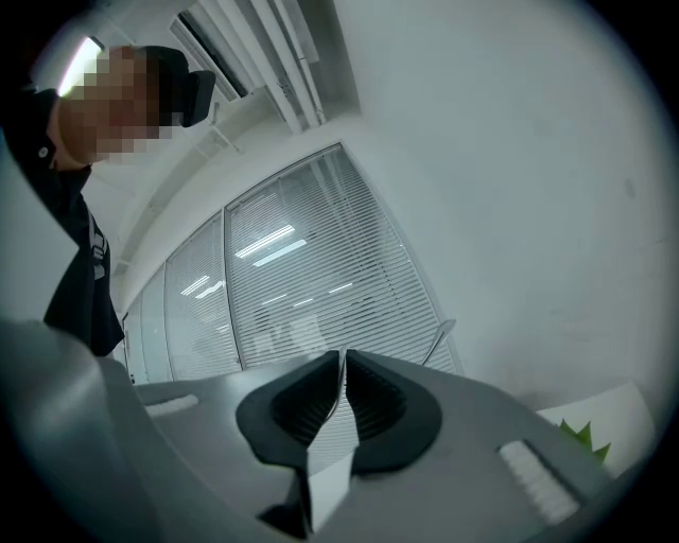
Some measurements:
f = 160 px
Question: When you look at this picture and think about how far things are from the camera, which would you say is nearer, the spot at pixel (x=422, y=377) or the spot at pixel (x=316, y=222)?
Answer: the spot at pixel (x=422, y=377)

Question: In this picture, how far from the camera is the spot at pixel (x=419, y=197)?
Answer: 0.637 metres

Question: camera to the spot at pixel (x=445, y=247) distance pls
Answer: 0.565 metres

Question: How much farther away does the spot at pixel (x=273, y=174) sit than the spot at pixel (x=219, y=370)?
Answer: 0.206 metres

Question: Estimate how far from the lens the spot at pixel (x=296, y=154) is.
Answer: 1.024 metres

Question: How far from the spot at pixel (x=296, y=154) is the spot at pixel (x=273, y=174)?
Answer: 0.234 metres

